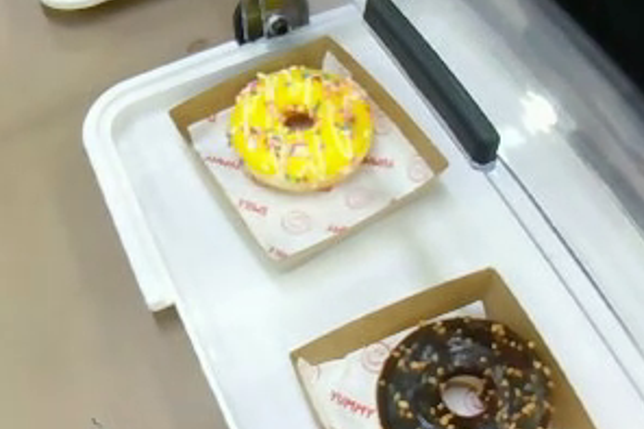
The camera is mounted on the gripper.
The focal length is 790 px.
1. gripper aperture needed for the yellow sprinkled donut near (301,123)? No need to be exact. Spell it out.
Nine centimetres.
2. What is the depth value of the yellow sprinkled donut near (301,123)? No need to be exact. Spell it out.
Fifty-one centimetres.
